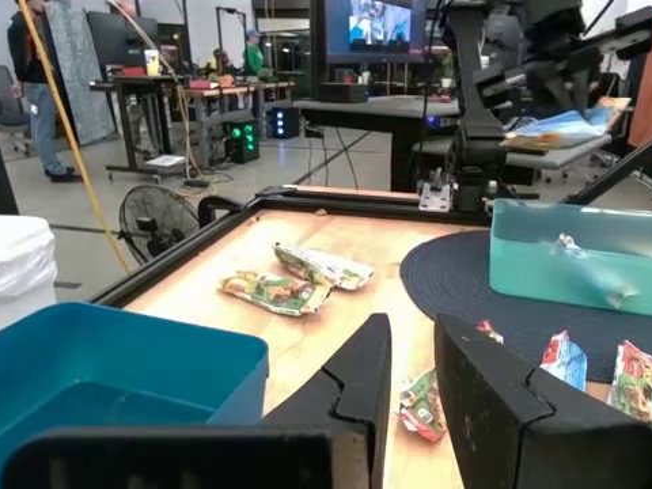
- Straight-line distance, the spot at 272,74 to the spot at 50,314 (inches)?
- Roughly 166.2 in in a straight line.
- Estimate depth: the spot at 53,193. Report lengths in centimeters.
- It's 354.6 cm away.
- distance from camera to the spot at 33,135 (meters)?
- It's roughly 3.671 m from the lens.
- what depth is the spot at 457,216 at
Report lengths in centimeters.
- It's about 69.2 cm away.
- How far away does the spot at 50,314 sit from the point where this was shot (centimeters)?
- 34.3 cm.
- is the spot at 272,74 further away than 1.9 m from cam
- Yep
